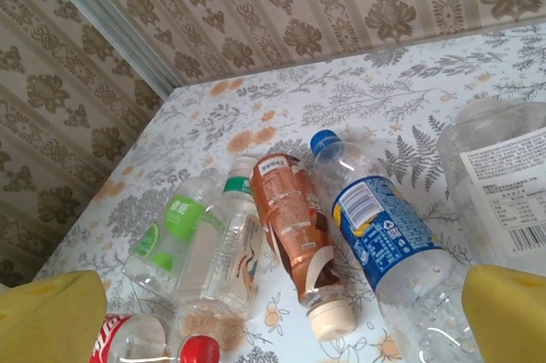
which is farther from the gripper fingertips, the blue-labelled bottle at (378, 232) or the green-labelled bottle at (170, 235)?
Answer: the green-labelled bottle
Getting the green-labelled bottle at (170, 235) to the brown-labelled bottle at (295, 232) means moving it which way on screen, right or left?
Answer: right
